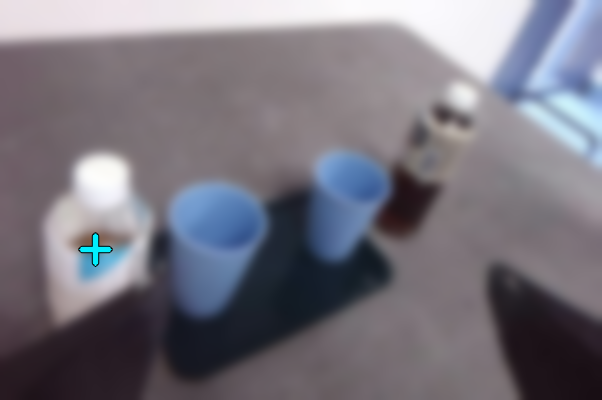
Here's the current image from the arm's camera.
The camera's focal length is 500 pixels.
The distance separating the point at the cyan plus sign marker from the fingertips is 24cm.
